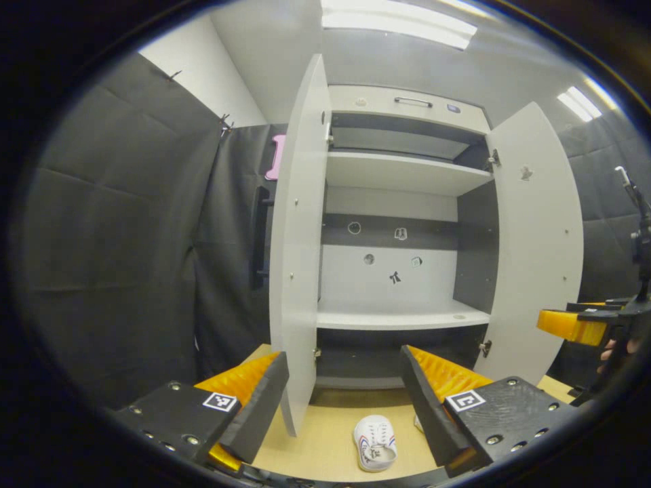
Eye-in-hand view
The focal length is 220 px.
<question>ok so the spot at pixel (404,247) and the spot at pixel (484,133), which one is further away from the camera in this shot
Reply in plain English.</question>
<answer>The spot at pixel (404,247), I'd say.</answer>
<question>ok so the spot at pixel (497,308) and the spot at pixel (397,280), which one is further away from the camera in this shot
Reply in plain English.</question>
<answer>The spot at pixel (397,280), I'd say.</answer>
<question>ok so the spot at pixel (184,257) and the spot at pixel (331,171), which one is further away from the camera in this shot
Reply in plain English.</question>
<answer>The spot at pixel (184,257), I'd say.</answer>
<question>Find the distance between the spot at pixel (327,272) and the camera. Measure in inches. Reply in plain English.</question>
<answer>Its depth is about 27.9 inches.</answer>
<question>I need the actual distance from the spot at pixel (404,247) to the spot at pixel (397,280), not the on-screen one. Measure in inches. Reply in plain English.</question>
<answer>Roughly 5.2 inches.</answer>
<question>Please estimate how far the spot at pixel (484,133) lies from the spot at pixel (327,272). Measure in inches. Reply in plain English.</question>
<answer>About 28.3 inches apart.</answer>
